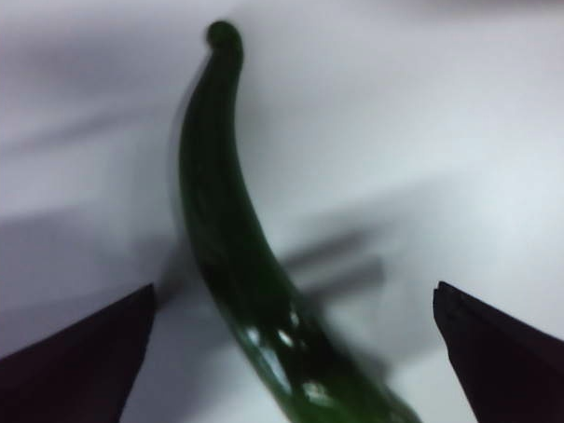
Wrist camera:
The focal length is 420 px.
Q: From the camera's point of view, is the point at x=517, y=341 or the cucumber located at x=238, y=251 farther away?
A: The cucumber located at x=238, y=251, I'd say.
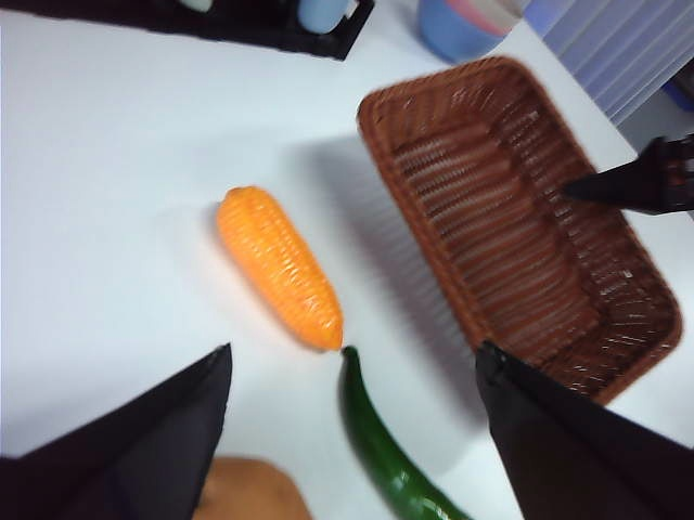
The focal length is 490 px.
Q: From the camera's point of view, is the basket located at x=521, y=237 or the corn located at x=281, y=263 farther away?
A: The basket, I'd say.
